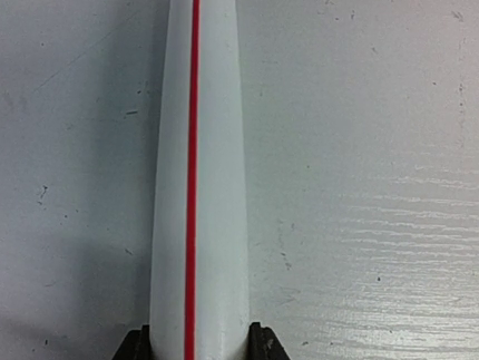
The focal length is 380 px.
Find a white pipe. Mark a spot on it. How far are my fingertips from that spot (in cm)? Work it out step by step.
Where the fingertips would meet: pixel (205, 342), depth ≈ 9.4 cm
White pipe: pixel (199, 243), depth ≈ 9.0 cm
Forward = object depth − fingertip depth = 9.0 − 9.4 = -0.4 cm
Right of the fingertips ≈ -0.1 cm
Down from the fingertips ≈ -2.9 cm
Distance = √(forward² + right² + down²) = √((-0.4)² + (-0.1)² + (-2.9)²) = 2.9 cm
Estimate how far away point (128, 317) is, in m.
0.107
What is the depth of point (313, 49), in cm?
14.2
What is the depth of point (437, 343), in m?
0.087
